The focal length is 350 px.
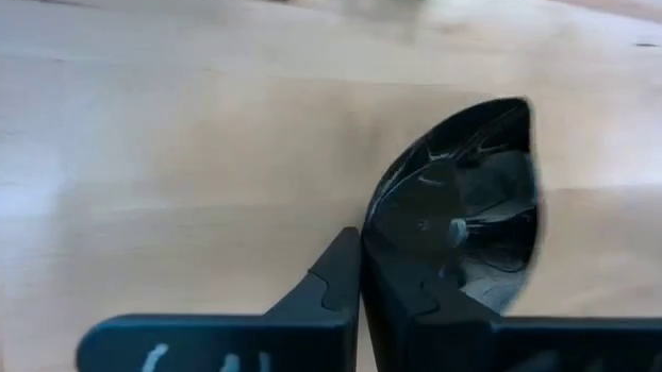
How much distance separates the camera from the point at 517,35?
0.496ft

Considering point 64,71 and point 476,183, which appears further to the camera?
point 476,183

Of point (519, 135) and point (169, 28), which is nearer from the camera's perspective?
point (169, 28)

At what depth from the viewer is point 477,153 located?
120 mm

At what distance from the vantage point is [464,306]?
0.06 meters

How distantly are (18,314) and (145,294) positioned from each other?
3.2 centimetres

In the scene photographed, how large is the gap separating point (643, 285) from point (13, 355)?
0.30m

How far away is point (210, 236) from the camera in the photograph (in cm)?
11.5

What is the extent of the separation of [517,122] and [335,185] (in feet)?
0.23

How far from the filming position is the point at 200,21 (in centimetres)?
10.7

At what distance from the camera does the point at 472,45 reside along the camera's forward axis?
14.3 centimetres

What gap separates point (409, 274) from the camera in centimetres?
7.4

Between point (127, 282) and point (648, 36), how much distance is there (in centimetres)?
26.9

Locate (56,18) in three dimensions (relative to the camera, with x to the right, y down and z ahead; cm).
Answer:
(-7.6, -4.6, 9.5)

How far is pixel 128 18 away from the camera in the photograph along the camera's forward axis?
0.10 m

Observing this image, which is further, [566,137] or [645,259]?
[645,259]

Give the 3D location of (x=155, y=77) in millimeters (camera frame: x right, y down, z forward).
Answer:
(-53, -33, 104)
